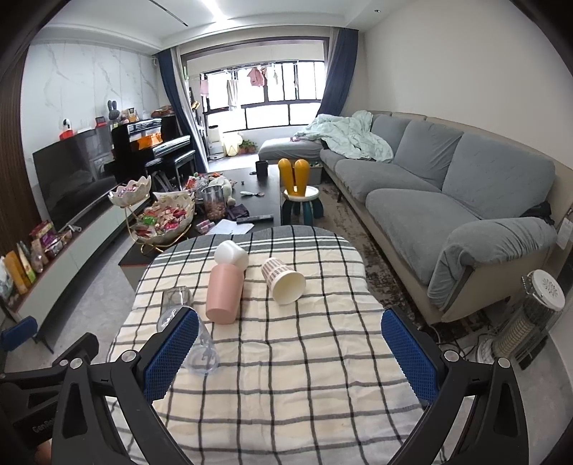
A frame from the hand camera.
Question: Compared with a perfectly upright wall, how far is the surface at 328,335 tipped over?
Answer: 90 degrees

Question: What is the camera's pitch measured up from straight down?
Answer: 58 degrees

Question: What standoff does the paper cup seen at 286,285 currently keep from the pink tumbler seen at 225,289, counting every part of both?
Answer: 42 millimetres

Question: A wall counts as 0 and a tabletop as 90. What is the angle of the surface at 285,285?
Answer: 8 degrees

